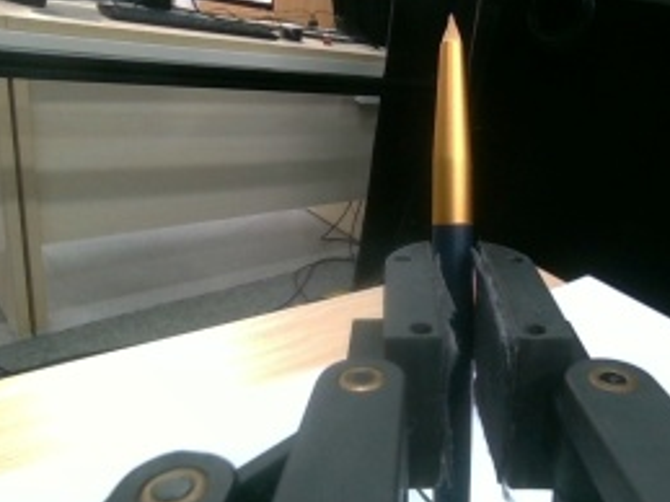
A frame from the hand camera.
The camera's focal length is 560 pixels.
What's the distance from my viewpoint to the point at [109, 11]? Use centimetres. It's about 142.7 centimetres away.
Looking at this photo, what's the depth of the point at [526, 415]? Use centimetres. The camera is 7.5 centimetres from the point at [526, 415].
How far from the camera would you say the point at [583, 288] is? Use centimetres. It's roughly 56.4 centimetres from the lens.
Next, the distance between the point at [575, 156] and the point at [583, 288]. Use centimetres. About 87.1 centimetres.
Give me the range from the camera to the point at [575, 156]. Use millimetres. Close to 1323 millimetres.
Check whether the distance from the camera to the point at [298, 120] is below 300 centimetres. yes
